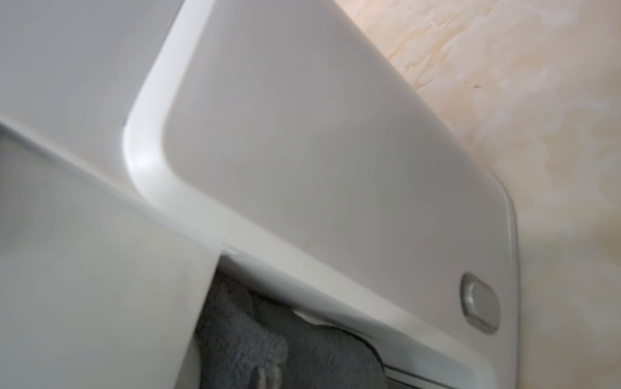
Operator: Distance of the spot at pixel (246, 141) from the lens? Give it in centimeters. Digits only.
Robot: 8.4
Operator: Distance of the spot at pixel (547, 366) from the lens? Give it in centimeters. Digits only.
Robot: 16.3
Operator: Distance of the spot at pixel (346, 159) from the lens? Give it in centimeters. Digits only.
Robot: 10.9
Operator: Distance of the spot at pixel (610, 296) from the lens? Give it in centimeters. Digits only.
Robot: 16.1
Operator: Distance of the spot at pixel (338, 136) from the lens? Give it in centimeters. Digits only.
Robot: 10.8
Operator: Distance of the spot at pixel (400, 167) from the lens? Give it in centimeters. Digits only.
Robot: 13.3
